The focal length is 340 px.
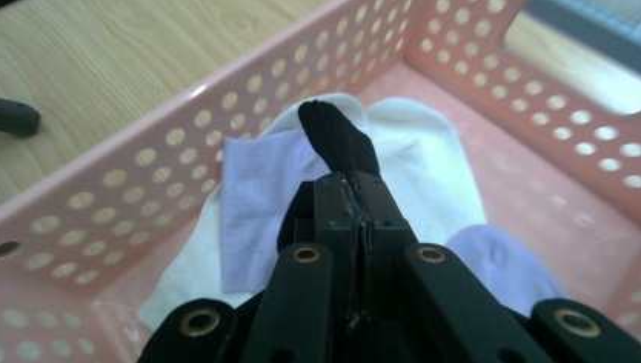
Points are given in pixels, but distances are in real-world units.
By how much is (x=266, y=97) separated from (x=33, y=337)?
143 mm

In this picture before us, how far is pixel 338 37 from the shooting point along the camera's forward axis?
0.607 feet

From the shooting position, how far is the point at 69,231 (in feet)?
0.46

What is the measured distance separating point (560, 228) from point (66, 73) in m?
0.36

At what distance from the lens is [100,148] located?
129 millimetres

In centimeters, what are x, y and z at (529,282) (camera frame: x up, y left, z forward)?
(-5.4, -11.2, 17.9)

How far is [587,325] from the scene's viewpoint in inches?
2.14

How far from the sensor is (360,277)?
0.08m

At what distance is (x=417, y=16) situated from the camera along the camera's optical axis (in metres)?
0.23

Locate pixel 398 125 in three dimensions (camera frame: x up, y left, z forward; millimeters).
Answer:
(37, -52, 220)

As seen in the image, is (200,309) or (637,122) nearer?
(200,309)

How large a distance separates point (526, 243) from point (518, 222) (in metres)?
0.01

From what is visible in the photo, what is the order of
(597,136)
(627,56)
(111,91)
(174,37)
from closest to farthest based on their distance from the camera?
(627,56)
(597,136)
(111,91)
(174,37)

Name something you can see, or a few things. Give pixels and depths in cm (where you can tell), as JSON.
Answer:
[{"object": "white sock", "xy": [423, 162], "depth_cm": 21.1}, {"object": "black sock", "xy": [340, 143]}]

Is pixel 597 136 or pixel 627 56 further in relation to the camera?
pixel 597 136

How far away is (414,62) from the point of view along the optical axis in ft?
0.82

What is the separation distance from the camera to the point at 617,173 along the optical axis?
7.59 inches
